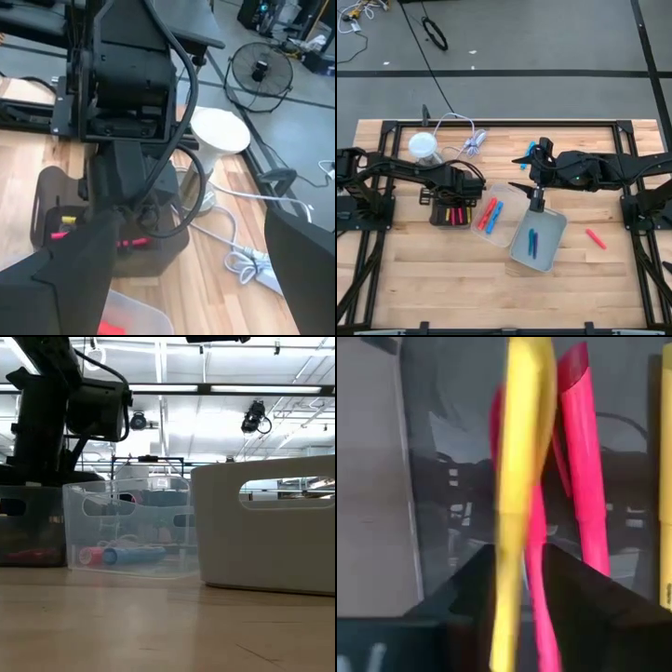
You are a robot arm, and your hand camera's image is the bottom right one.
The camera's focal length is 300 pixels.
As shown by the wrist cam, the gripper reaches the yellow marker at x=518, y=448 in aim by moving up.
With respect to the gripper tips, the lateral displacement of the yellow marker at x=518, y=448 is 0.3 centimeters left.
